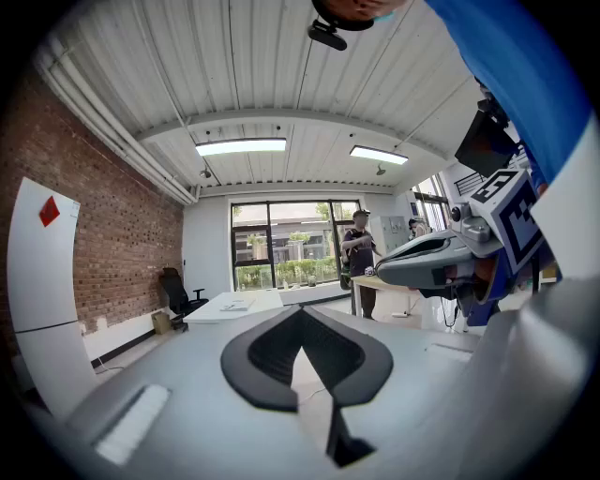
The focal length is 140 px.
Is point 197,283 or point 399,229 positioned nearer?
point 197,283

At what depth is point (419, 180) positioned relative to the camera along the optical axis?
2980 millimetres

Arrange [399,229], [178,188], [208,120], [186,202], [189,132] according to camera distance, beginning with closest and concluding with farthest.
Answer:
1. [208,120]
2. [189,132]
3. [178,188]
4. [186,202]
5. [399,229]

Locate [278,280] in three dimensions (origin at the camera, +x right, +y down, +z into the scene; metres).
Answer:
(-0.484, 1.053, 3.330)

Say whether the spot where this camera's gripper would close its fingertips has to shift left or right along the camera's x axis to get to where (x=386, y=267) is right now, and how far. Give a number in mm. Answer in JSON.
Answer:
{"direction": "right", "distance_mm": 97}

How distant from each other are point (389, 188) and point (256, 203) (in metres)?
4.09

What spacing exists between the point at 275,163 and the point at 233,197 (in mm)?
1330

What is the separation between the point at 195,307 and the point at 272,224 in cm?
245.5

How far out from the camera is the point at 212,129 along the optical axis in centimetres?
155.1

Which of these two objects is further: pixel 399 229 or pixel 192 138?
pixel 399 229

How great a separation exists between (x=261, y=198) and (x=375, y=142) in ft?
9.08

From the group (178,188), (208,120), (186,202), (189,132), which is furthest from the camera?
(186,202)

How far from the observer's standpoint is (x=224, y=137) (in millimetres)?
1750

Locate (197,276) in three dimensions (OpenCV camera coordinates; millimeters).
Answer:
(-2286, 872, 2735)

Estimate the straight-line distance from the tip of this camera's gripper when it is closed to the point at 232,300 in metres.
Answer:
1.20

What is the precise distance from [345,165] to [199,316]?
343.0 cm

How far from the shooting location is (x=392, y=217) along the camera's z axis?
3.35 metres

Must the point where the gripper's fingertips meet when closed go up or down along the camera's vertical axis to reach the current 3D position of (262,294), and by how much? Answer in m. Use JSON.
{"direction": "down", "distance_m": 0.481}

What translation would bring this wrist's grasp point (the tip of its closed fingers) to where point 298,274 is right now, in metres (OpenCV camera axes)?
(-0.015, 0.864, 3.346)

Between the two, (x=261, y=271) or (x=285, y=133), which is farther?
(x=261, y=271)

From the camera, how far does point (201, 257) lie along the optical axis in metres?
2.83

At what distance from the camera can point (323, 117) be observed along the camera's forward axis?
1.51m

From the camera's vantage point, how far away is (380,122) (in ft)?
5.42

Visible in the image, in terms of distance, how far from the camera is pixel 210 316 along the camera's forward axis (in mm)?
695

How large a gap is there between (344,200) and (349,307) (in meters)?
2.90

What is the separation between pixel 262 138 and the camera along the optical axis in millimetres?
1560

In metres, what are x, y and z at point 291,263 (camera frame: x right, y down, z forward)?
(-0.193, 0.657, 3.467)
